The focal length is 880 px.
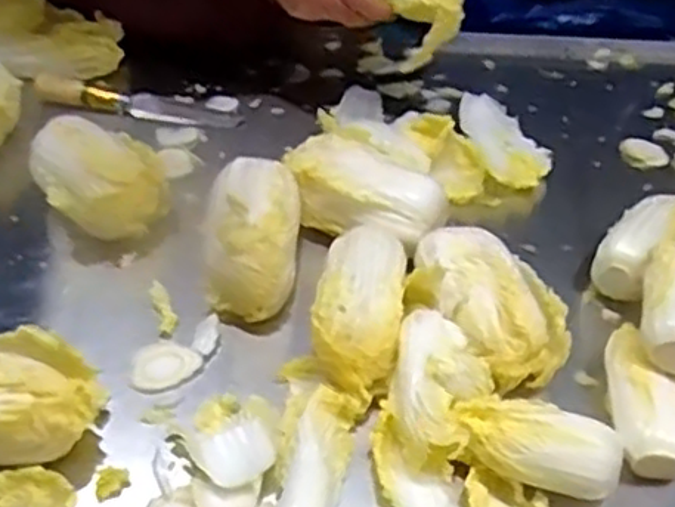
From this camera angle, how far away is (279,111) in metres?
0.90

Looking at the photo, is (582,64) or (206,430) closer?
(206,430)

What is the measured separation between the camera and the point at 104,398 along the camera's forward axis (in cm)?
61.5

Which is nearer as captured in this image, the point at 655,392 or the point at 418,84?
the point at 655,392

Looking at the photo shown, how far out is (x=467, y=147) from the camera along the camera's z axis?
81.1 cm

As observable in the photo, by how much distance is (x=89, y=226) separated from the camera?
2.400 ft

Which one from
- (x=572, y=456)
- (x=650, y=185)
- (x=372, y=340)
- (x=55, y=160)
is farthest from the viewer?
(x=650, y=185)

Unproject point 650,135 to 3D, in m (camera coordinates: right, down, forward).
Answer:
(0.318, -0.120, 0.884)

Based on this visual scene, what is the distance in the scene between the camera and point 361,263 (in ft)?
2.08

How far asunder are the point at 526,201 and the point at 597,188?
0.08m

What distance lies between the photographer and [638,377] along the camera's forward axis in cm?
58.4

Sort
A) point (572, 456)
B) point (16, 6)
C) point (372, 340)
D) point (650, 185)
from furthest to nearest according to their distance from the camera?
point (16, 6)
point (650, 185)
point (372, 340)
point (572, 456)

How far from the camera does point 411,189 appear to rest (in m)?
0.70

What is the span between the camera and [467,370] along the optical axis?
1.930 ft

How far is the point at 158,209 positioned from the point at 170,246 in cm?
5.1

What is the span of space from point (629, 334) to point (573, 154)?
27.7 centimetres

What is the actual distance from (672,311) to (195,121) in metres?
0.51

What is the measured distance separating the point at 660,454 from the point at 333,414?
21.5 centimetres

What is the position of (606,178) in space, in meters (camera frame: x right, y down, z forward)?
(0.256, -0.072, 0.830)

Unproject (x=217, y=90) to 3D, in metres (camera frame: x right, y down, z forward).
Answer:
(-0.126, -0.171, 0.935)

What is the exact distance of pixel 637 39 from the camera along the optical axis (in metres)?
0.98

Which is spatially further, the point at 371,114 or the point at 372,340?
the point at 371,114

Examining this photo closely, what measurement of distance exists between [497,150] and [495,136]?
0.72 inches
